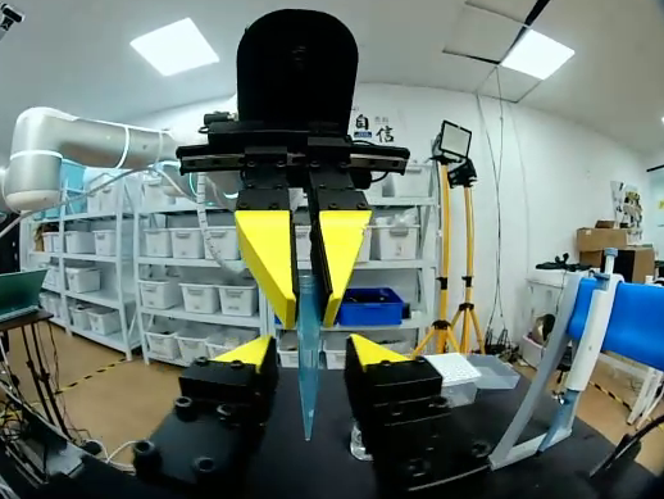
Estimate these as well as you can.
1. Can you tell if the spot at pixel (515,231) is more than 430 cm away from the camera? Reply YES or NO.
NO
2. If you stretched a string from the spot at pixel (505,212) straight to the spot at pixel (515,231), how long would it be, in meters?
around 0.224 m
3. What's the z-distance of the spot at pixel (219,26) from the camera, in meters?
around 1.327 m
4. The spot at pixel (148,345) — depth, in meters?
around 1.885 m
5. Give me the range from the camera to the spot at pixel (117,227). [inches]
around 70.9 in
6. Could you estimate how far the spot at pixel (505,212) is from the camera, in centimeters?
around 223.6 cm
